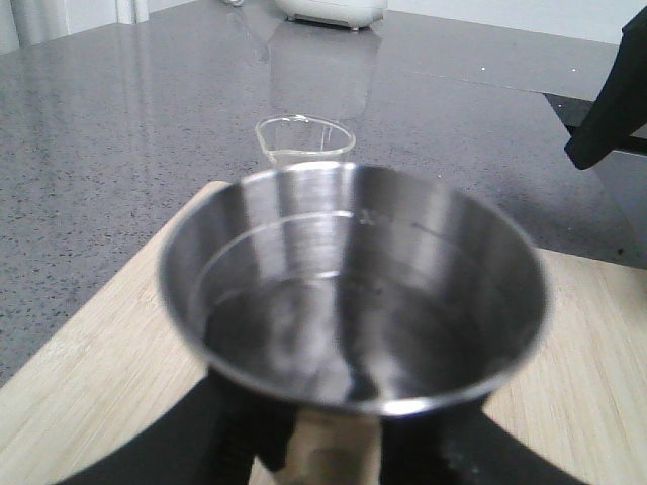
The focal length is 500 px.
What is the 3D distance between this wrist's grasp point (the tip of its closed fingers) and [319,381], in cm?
2.2

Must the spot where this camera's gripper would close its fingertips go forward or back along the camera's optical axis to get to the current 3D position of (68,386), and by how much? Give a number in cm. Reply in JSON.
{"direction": "forward", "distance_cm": 5.9}

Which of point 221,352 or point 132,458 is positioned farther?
point 221,352

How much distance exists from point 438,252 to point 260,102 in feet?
1.481

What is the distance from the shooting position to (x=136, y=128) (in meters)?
0.422

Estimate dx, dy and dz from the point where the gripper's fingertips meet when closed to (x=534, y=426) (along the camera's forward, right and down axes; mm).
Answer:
(69, 78, 42)

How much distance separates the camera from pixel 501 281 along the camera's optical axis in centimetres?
8.3

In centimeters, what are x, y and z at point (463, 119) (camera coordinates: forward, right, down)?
(54.8, 15.3, -11.3)

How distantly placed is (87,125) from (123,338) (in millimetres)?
276

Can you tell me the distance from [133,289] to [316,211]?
0.156m

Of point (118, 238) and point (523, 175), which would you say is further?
point (523, 175)

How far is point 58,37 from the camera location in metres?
0.646

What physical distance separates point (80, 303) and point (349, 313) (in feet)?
0.606

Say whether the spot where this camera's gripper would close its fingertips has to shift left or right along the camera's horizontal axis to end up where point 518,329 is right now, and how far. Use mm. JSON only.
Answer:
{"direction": "right", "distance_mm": 30}

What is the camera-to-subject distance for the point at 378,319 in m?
0.097

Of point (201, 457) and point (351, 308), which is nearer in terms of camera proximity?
point (201, 457)

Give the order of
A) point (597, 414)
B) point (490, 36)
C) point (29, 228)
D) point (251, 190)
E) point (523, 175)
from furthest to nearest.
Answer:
point (490, 36), point (523, 175), point (29, 228), point (597, 414), point (251, 190)

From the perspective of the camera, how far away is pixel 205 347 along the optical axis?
7.6cm

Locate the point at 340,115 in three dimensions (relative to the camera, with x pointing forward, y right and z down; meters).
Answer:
(0.512, 0.017, -0.110)

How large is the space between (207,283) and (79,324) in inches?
5.70

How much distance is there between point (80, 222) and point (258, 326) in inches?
9.42

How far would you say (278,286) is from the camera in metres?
0.095

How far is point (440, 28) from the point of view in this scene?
1.053 meters

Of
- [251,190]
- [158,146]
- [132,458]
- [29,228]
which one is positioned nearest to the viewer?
[132,458]

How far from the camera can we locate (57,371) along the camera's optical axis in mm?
180

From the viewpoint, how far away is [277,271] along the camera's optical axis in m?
0.094

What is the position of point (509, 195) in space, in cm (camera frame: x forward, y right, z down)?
(39.5, 14.6, -2.1)
